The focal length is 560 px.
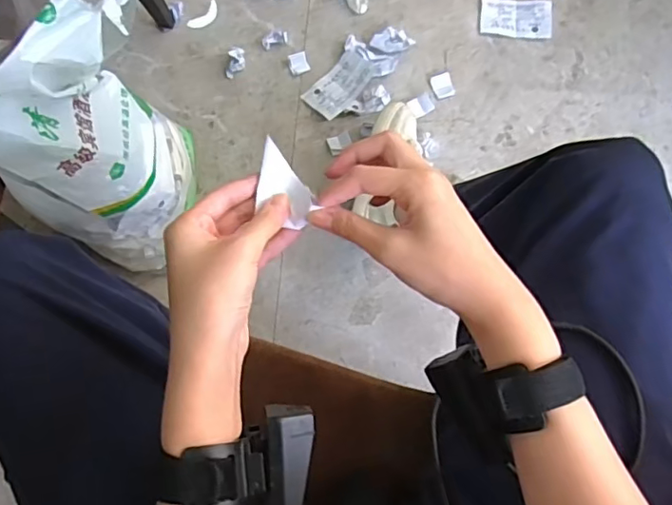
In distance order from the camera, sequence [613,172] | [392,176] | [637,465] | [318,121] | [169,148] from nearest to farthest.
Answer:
[392,176] → [637,465] → [613,172] → [169,148] → [318,121]

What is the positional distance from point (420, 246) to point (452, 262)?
2.0 cm

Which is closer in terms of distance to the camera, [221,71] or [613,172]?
[613,172]

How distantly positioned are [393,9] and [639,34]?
17.87 inches

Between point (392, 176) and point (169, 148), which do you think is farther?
point (169, 148)

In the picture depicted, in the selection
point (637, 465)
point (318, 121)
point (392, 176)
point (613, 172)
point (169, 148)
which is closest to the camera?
point (392, 176)

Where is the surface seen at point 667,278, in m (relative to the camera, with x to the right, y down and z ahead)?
(0.245, 0.019, 0.448)

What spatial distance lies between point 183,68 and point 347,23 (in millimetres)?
323

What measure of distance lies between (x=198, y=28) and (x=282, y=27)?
6.46 inches

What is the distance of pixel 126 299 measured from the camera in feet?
1.546

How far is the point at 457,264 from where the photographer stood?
0.320m

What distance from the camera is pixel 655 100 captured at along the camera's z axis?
1.067 meters

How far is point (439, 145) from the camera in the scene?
1003mm

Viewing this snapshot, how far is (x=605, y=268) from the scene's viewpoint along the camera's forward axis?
0.436 metres

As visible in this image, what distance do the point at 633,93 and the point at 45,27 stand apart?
1.000 metres

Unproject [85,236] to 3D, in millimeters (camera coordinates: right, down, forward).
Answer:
(-342, -22, 732)

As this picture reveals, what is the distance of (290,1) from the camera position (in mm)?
1083

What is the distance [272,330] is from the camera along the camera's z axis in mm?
906

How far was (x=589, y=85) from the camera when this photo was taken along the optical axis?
1066 millimetres

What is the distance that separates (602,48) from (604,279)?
2.668 feet

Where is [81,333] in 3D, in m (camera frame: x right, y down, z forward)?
(-0.193, 0.061, 0.407)

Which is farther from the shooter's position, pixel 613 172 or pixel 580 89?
pixel 580 89

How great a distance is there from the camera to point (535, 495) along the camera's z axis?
31.8cm
